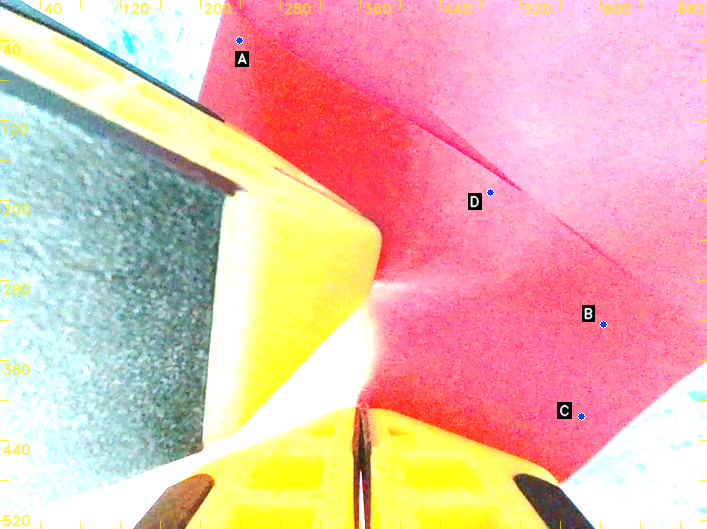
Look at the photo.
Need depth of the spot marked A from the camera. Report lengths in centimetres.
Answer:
~8.3 cm
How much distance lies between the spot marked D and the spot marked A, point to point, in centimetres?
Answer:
~5.7 cm
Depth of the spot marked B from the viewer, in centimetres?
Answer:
~6.5 cm
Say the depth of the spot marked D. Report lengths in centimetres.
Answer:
~6.8 cm
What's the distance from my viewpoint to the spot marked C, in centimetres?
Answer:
~7.1 cm
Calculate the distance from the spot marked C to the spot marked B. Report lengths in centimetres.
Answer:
~1.7 cm
